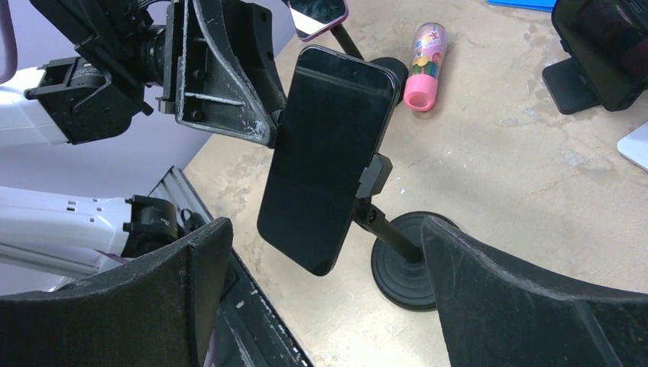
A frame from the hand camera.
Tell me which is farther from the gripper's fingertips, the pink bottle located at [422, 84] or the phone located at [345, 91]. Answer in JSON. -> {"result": "pink bottle"}
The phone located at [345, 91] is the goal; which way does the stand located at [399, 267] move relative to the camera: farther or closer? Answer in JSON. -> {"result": "closer"}
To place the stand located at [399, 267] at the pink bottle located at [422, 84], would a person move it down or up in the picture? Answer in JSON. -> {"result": "up"}
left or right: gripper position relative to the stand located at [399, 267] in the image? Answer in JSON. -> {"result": "left"}
